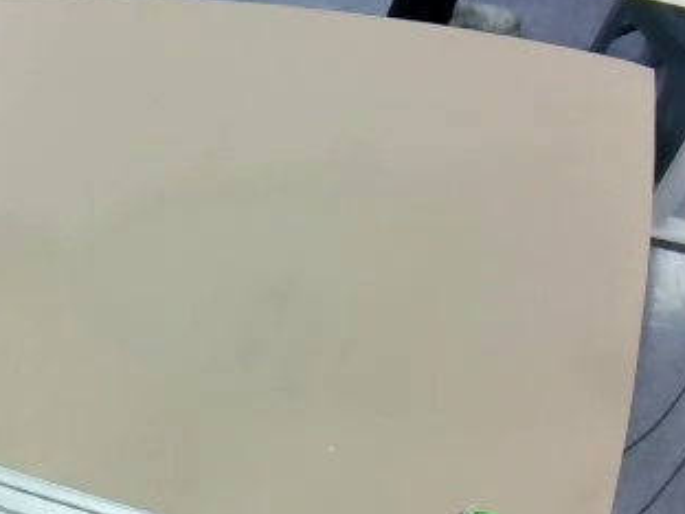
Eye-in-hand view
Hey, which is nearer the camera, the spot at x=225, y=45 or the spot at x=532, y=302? the spot at x=532, y=302
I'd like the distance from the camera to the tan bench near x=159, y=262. 81.4 centimeters
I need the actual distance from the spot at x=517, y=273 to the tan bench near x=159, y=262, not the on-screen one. 36.6 centimeters
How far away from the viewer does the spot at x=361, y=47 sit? 90.0 centimeters
